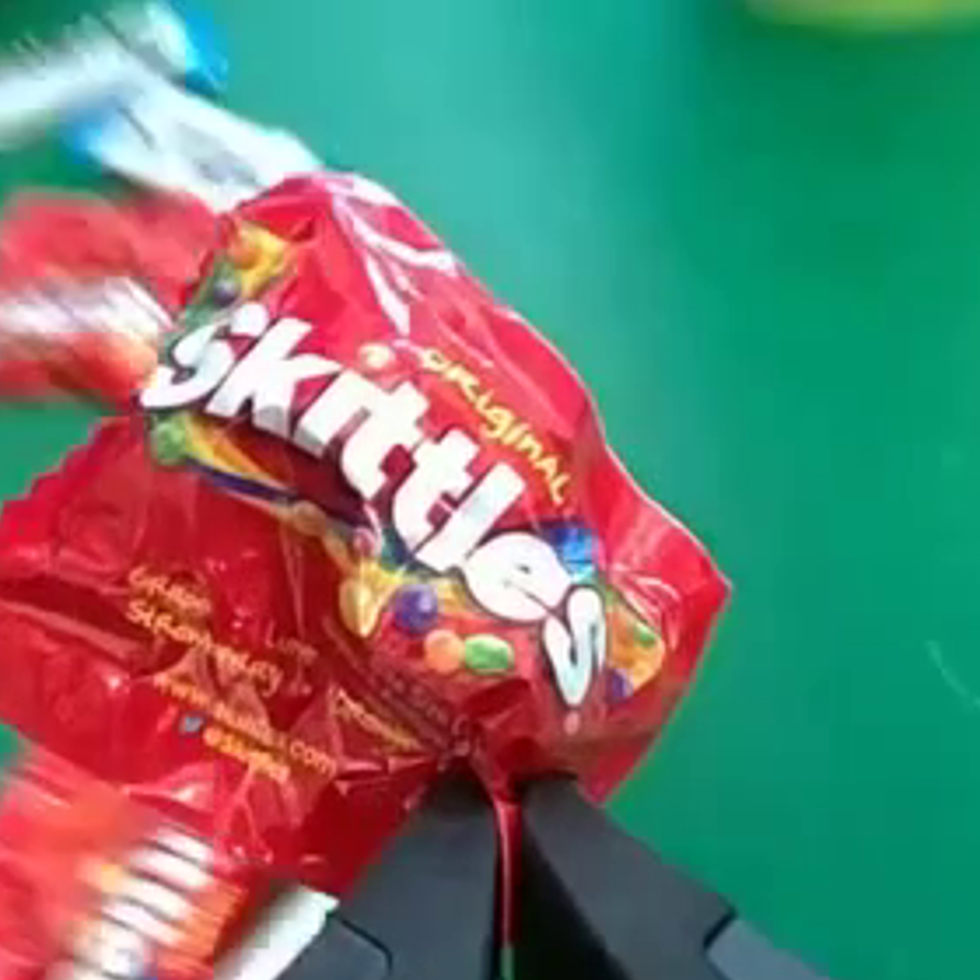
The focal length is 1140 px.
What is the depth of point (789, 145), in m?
0.285
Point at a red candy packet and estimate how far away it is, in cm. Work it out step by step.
Location: (337, 586)
Endpoints: (126, 407), (603, 791)
Size in the image = sqrt((603 - 126)^2 + (791 - 407)^2) = 612 px
Actual size ≈ 6.0 cm
Depth = focal length * actual size / size in the image = 1140 * 6.0 / 612 = 11.2 cm
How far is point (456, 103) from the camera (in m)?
0.320
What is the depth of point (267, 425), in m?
0.107
